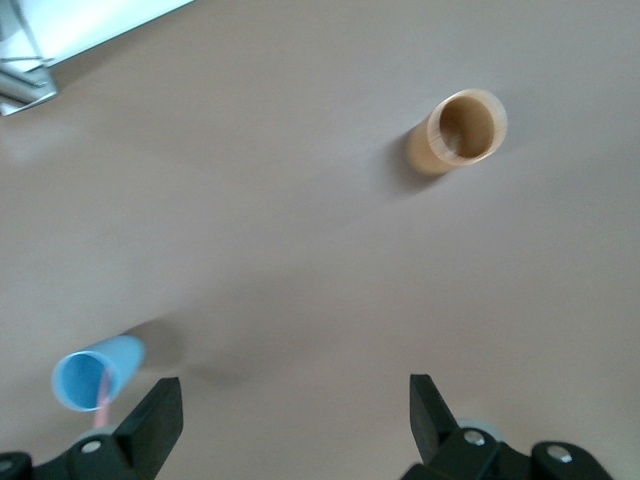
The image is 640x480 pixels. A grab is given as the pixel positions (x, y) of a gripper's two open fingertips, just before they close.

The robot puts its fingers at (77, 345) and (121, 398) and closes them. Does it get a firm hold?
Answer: Yes

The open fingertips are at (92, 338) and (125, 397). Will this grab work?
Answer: Yes

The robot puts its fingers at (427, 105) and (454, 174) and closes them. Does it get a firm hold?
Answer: Yes

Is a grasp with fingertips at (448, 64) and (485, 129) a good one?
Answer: No

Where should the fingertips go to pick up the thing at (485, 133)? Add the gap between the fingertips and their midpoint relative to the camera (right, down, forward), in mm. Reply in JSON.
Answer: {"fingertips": [[423, 116], [452, 171]], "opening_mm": 90, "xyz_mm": [166, -140, 558]}

